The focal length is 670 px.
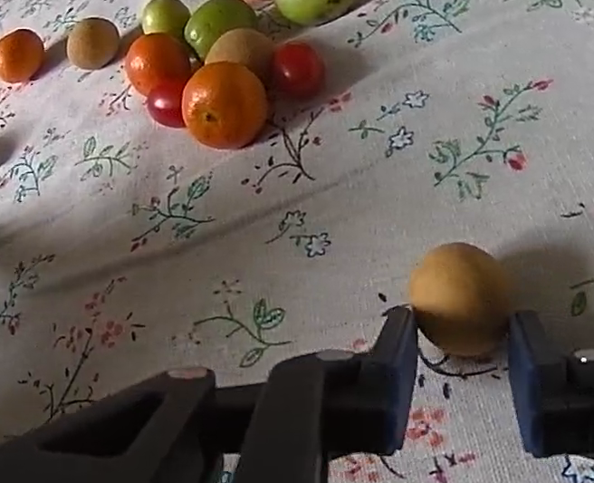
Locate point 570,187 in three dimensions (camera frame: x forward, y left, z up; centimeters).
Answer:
(18.8, -8.1, 1.6)

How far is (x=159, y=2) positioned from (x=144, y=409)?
0.25 m

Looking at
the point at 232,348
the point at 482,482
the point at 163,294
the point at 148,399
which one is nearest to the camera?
the point at 148,399

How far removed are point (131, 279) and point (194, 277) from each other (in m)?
0.03

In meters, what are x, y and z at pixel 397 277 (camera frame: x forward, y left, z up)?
(0.198, -0.030, -0.011)

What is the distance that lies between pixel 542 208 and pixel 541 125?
3.3cm

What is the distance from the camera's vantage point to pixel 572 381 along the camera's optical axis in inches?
3.70

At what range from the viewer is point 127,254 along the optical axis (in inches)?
9.95

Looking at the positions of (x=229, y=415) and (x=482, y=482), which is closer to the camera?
(x=229, y=415)

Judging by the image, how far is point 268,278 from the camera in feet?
0.71

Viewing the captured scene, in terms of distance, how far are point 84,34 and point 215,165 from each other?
0.13 meters

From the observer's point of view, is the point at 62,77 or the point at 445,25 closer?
the point at 445,25

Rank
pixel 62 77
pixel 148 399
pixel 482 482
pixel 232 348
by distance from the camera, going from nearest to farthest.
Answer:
pixel 148 399, pixel 482 482, pixel 232 348, pixel 62 77

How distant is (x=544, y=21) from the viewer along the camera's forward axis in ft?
0.75

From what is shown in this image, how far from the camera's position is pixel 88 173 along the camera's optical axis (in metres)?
0.30

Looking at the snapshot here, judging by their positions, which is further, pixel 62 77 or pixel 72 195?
pixel 62 77

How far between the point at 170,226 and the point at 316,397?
175mm

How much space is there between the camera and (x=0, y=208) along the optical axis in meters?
0.31

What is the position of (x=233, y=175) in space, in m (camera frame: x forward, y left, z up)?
(0.252, 0.024, 0.024)

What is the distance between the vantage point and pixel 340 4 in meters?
0.27

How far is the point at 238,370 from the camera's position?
0.20 meters

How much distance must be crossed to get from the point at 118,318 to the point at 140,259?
2.4 cm

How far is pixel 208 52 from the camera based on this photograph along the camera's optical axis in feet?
0.92
